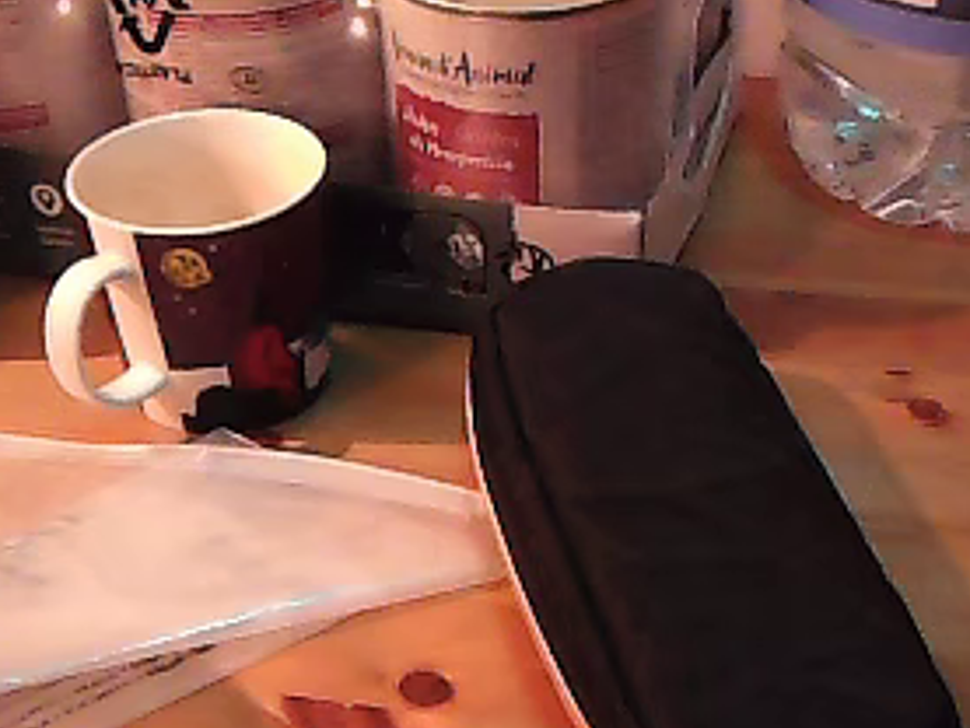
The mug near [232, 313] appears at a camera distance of 0.501 m.
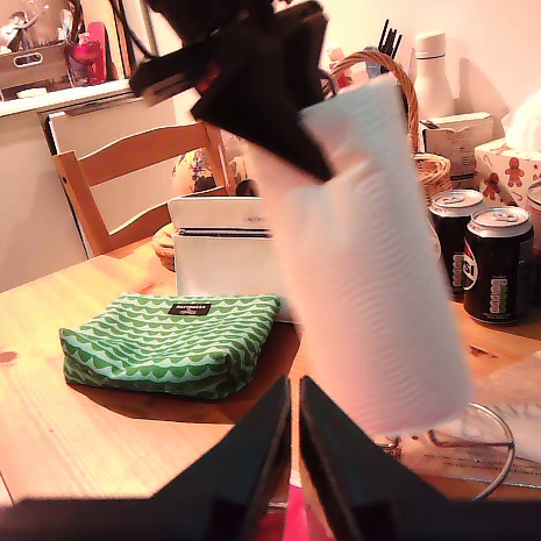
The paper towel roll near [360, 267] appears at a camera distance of 0.306 m.
